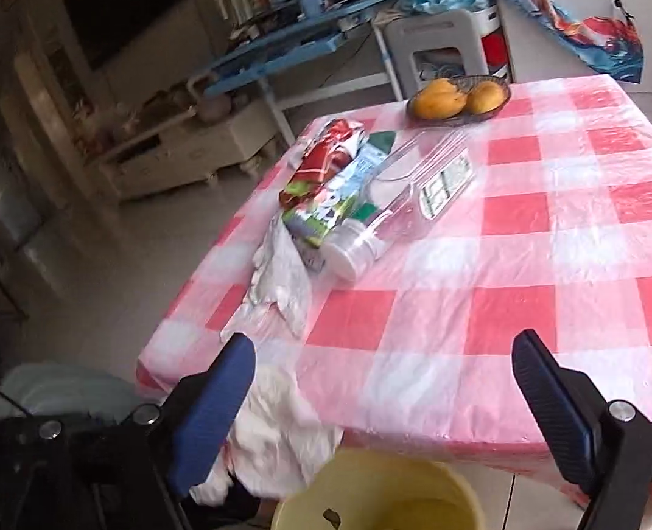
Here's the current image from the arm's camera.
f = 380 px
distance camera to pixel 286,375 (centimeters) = 20.1
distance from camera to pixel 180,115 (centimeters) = 161.7
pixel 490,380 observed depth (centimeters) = 15.0
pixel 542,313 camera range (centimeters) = 16.1
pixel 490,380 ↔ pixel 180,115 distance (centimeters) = 183.2
